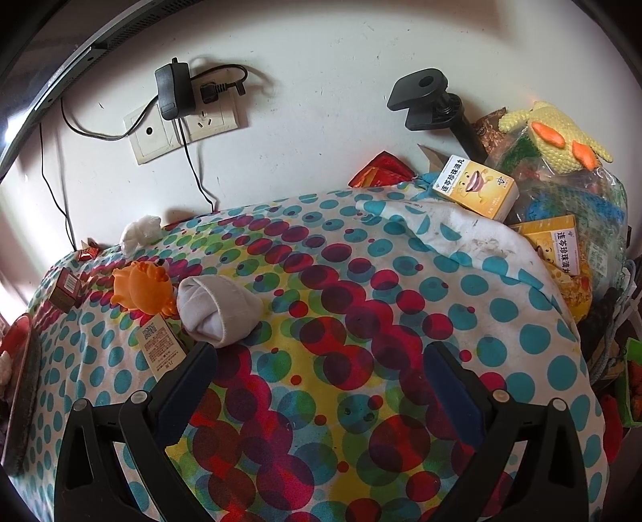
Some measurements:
Q: What's the straight distance from the orange crab toy at (141, 287) over to the spotted cloth at (401, 281)?
a. 624 mm
b. 316 mm
c. 225 mm
d. 444 mm
A: c
Q: Next, the distance between the surface at (459, 135) and the surface at (218, 262).
a. 331 mm
b. 684 mm
c. 1410 mm
d. 161 mm
A: a
Q: Tell me the distance from the viewpoint to the orange crab toy at (141, 287).
a. 832 mm
b. 176 mm
c. 383 mm
d. 1808 mm
A: b
Q: Compared with the surface at (280, 255), is the spotted cloth at (401, 281) farther from the camera?
a. No
b. Yes
A: a
Q: Give the depth of the surface at (218, 262) relative to the camera.
a. 1003 mm
b. 253 mm
c. 504 mm
d. 127 mm
A: b
Q: camera to the surface at (186, 287) distance pls
a. 74 mm
b. 338 mm
c. 158 mm
A: c
